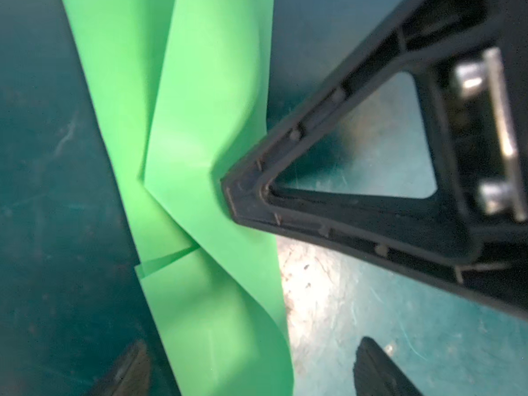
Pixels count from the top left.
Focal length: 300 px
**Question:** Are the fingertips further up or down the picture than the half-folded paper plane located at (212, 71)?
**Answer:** down

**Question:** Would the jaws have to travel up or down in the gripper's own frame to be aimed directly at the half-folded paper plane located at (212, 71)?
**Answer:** up

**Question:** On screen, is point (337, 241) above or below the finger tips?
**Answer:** above

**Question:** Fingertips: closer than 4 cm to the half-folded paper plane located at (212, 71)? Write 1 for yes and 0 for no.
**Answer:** 0

